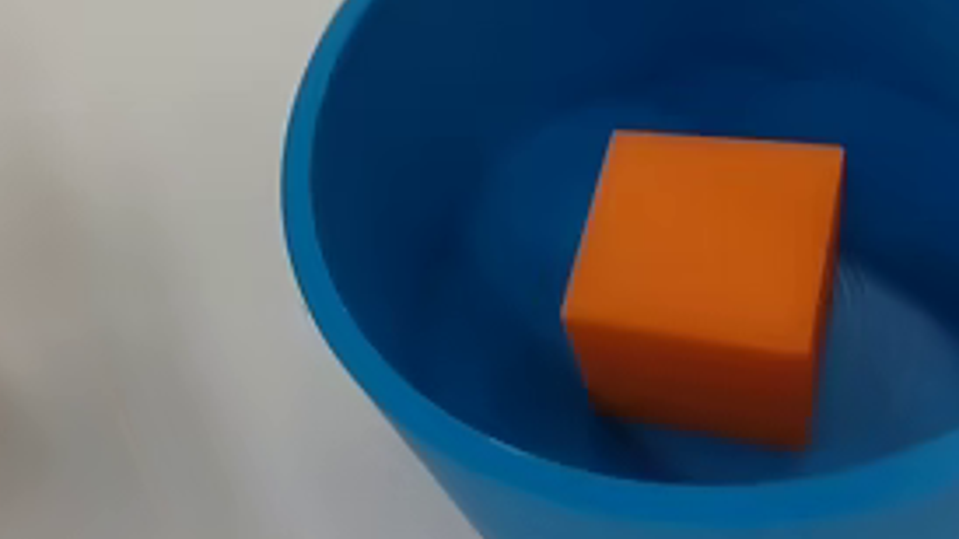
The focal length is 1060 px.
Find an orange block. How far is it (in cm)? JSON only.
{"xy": [712, 285], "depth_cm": 23.0}
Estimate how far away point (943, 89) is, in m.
0.26
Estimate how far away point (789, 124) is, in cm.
28.9
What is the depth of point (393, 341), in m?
0.25
